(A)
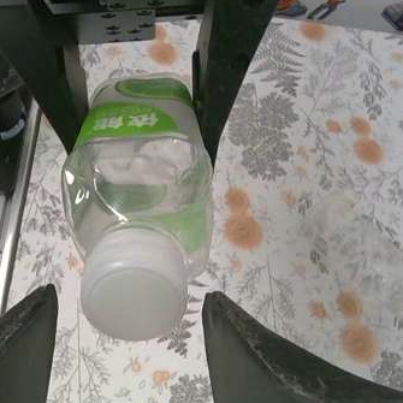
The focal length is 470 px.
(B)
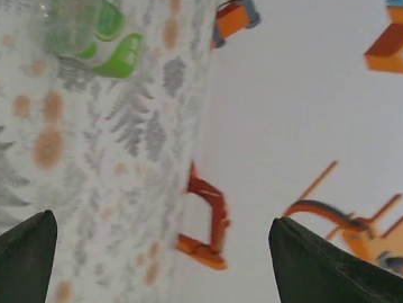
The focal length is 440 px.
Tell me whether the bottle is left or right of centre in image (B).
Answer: left
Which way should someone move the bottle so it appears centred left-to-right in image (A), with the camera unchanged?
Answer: right
